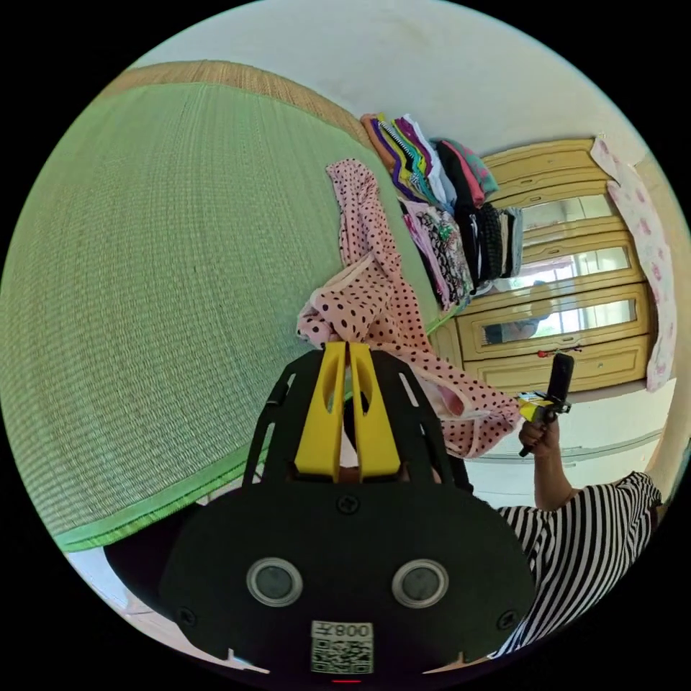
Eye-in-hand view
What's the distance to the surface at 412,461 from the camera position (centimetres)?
6.3cm
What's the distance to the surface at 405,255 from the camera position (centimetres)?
63.7cm
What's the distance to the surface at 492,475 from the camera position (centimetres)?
166.7cm
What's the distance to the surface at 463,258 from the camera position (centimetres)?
84.0cm
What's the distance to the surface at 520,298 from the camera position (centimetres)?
125.5cm
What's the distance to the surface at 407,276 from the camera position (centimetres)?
61.8cm
